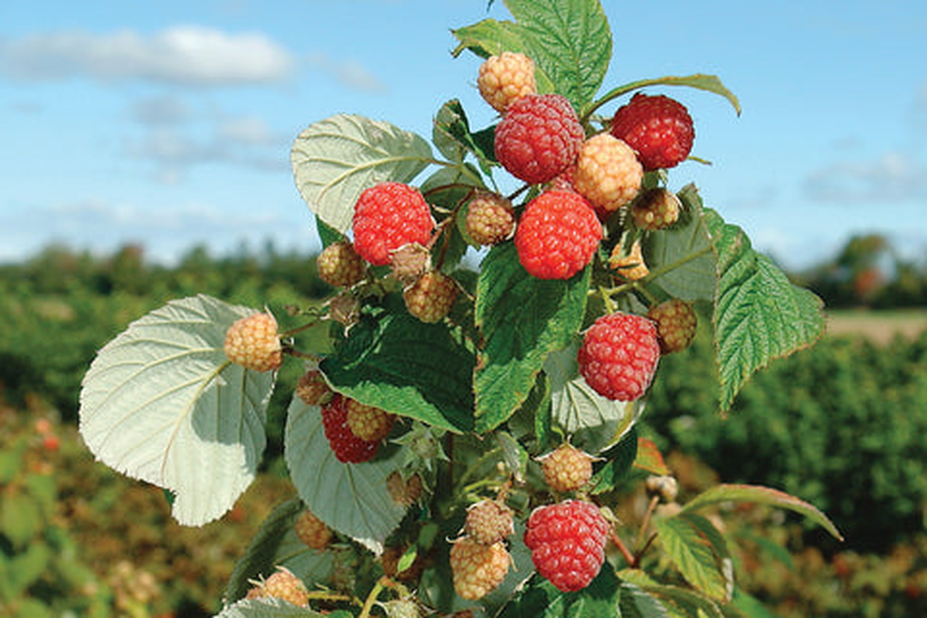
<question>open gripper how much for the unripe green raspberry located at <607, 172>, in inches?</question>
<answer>0.6 inches.</answer>
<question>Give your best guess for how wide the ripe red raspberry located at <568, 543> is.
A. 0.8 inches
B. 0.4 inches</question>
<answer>A</answer>
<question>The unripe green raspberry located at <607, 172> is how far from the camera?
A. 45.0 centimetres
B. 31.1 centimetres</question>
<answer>B</answer>
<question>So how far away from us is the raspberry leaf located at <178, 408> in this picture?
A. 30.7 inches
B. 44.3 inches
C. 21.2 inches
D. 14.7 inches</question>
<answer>D</answer>
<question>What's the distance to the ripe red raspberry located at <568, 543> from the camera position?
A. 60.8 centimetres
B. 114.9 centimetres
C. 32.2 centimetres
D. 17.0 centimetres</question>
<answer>C</answer>
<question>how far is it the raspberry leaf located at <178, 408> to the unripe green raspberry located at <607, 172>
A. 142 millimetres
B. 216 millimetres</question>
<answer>A</answer>
